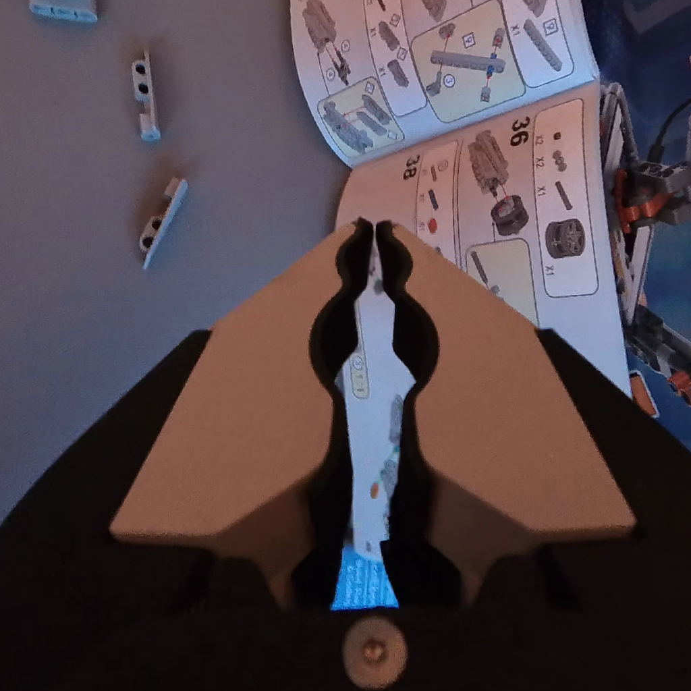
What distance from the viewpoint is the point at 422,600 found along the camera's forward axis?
0.22 m

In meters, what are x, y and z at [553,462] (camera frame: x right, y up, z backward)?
(0.028, -0.015, -0.073)

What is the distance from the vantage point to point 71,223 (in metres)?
0.22

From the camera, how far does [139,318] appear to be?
0.23m

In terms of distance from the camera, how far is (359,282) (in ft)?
0.40

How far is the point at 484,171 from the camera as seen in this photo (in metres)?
0.20

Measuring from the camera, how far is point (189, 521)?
0.07 metres

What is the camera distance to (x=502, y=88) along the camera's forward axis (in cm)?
18.8

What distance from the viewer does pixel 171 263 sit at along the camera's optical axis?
23.3 cm

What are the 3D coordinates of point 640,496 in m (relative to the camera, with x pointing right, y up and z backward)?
(0.037, -0.018, -0.068)

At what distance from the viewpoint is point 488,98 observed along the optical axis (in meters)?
0.19

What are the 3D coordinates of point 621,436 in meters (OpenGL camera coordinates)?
(0.039, -0.012, -0.075)
